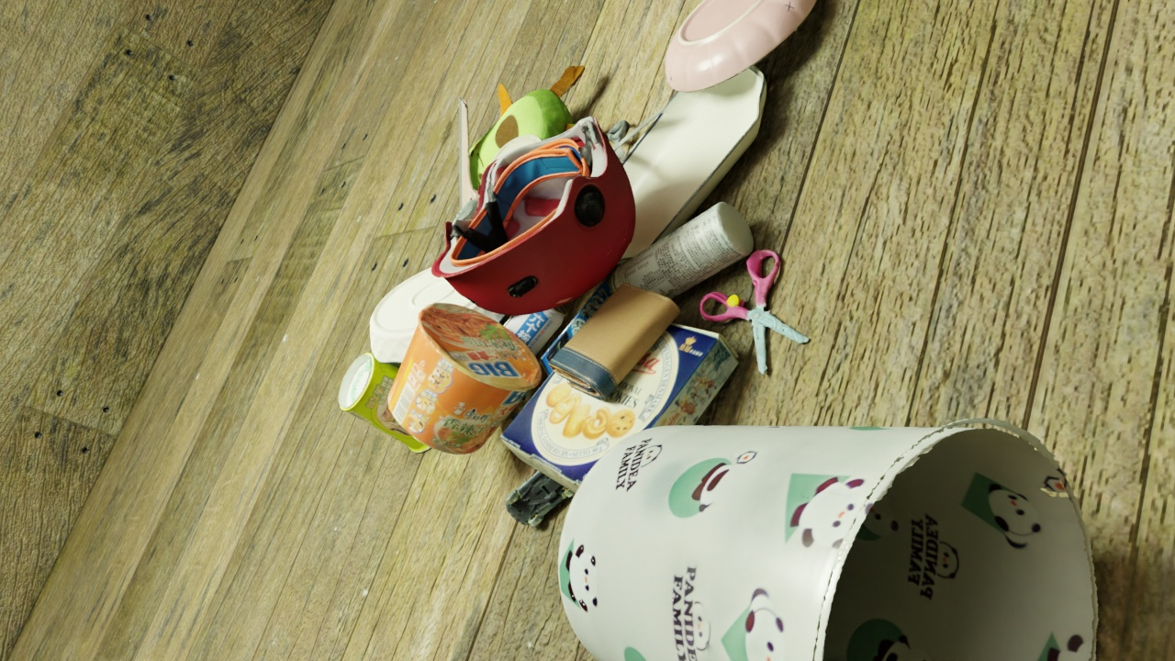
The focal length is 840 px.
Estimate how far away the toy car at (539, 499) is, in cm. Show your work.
Edges: (514, 519), (557, 481)
True size across the line of sight: about 5.9 cm
Apparent size = sqrt((557 - 514)^2 + (519 - 481)^2) = 57 px
Depth = focal length * true size / apparent size = 840 * 5.9 / 57 = 86.9 cm
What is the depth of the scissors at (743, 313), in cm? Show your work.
Edges: (747, 271), (809, 340)
True size across the line of sight: about 8.5 cm
Apparent size = sqrt((809 - 747)^2 + (340 - 271)^2) = 93 px
Depth = focal length * true size / apparent size = 840 * 8.5 / 93 = 76.8 cm
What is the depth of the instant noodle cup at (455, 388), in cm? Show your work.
Edges: (495, 321), (424, 443)
True size across the line of sight: about 15.6 cm
Apparent size = sqrt((495 - 424)^2 + (443 - 321)^2) = 141 px
Depth = focal length * true size / apparent size = 840 * 15.6 / 141 = 92.9 cm
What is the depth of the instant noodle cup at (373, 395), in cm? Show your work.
Edges: (338, 395), (429, 447)
True size across the line of sight: about 13.9 cm
Apparent size = sqrt((429 - 338)^2 + (447 - 395)^2) = 105 px
Depth = focal length * true size / apparent size = 840 * 13.9 / 105 = 111.2 cm
